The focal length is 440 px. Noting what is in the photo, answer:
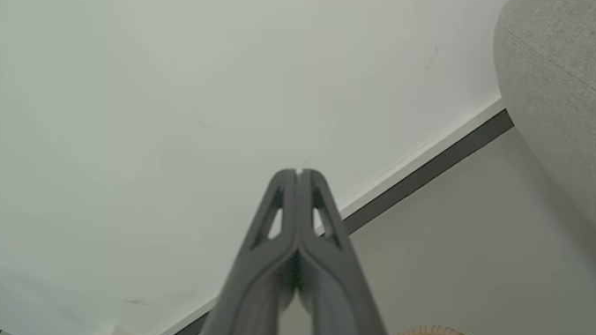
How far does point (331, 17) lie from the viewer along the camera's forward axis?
0.647 meters

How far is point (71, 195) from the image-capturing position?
0.832m

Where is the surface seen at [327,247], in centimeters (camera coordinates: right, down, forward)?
(0.5, 1.5, 8.2)

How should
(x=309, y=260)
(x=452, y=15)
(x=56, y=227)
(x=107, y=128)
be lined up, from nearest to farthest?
(x=309, y=260) → (x=452, y=15) → (x=107, y=128) → (x=56, y=227)

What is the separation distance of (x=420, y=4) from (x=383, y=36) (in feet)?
0.234

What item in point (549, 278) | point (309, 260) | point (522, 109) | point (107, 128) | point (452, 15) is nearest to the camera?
point (309, 260)

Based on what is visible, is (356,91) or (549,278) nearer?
(549,278)

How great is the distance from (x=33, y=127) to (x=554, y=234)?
842 mm

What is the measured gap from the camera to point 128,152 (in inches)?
30.61

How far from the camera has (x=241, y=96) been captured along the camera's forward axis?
2.360ft

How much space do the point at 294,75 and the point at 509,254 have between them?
42.1 cm

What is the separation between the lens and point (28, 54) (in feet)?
2.215

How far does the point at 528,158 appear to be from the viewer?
2.263 ft

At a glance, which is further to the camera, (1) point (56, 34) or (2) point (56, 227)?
(2) point (56, 227)

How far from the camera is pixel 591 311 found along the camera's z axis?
49.7 cm

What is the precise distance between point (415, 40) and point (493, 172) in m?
0.261

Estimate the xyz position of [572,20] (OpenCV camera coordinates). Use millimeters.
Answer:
(206, -111, 315)

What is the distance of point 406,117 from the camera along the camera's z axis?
2.449 ft

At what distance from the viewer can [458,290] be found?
2.104 feet

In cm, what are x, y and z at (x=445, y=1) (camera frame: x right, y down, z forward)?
(22.0, -24.9, 63.5)

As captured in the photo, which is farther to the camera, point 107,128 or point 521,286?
point 107,128

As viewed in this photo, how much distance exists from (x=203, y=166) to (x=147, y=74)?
0.191 m

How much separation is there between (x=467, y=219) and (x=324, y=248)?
2.256 ft
